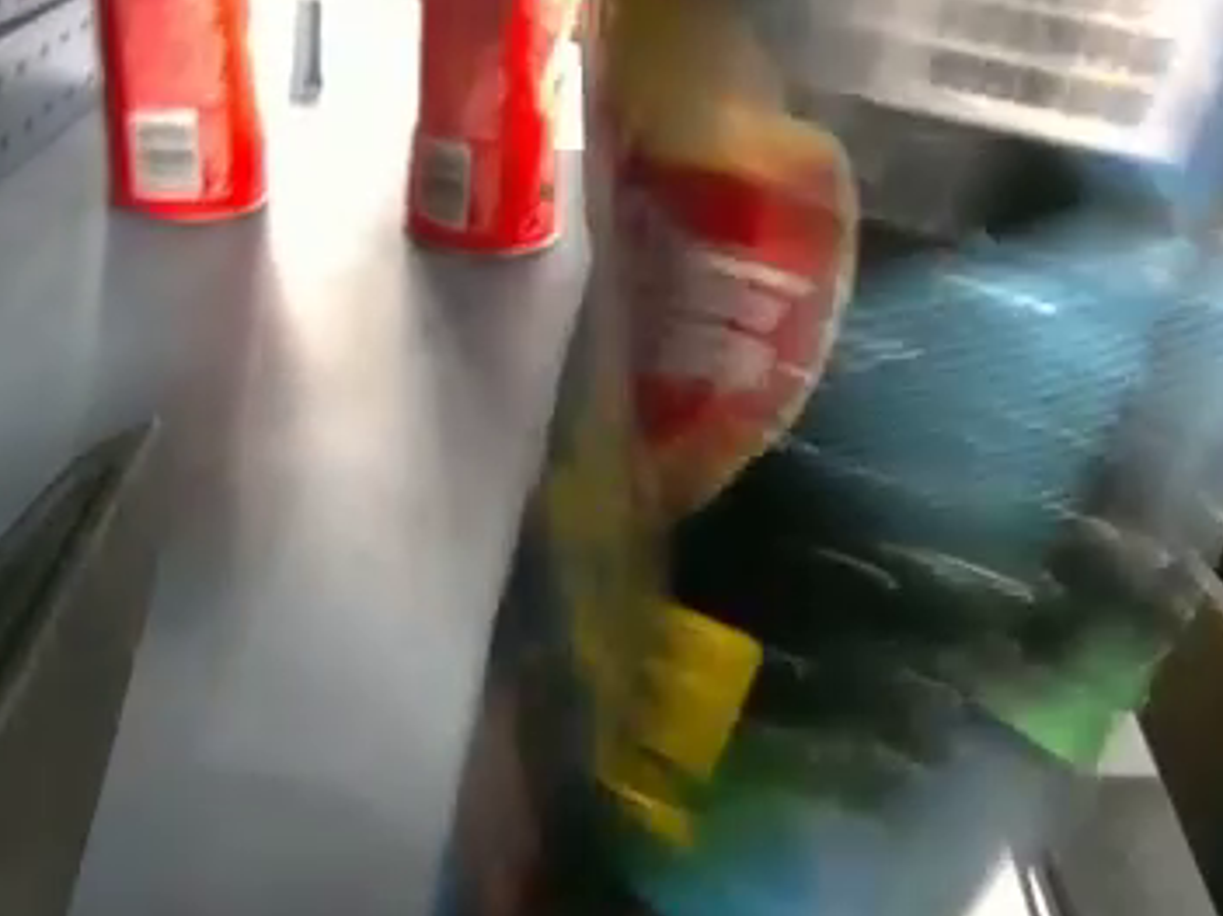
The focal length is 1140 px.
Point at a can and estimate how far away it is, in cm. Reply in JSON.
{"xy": [186, 172], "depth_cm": 48.3}
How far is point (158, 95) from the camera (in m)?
0.463
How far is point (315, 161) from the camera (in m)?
0.568
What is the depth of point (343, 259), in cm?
48.2
